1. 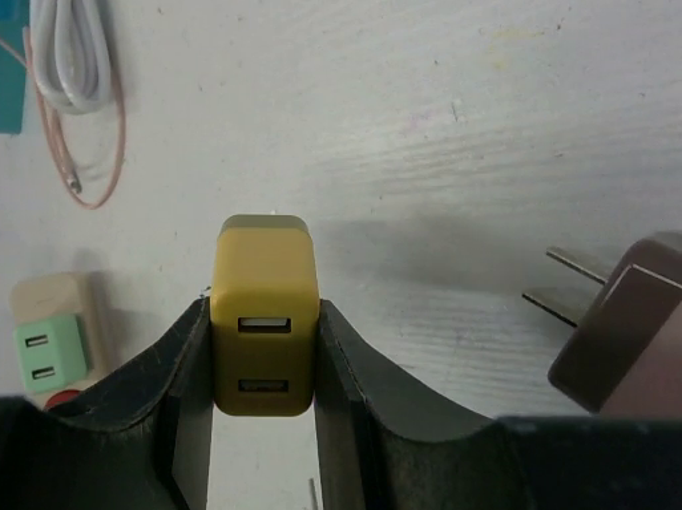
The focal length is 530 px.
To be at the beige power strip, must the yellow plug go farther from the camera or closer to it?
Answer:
farther
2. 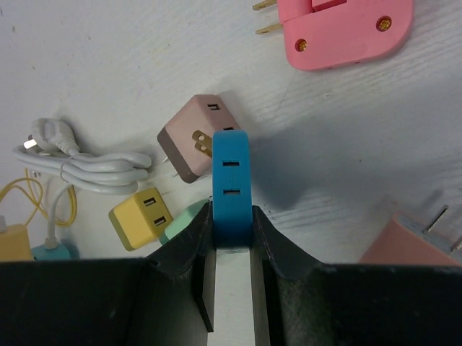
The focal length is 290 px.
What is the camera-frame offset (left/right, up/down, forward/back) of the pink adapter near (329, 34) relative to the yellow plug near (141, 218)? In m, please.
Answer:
0.117 m to the right / 0.097 m up / 0.094 m back
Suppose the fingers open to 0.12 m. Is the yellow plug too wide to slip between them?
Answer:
no
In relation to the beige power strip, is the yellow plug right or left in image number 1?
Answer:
right
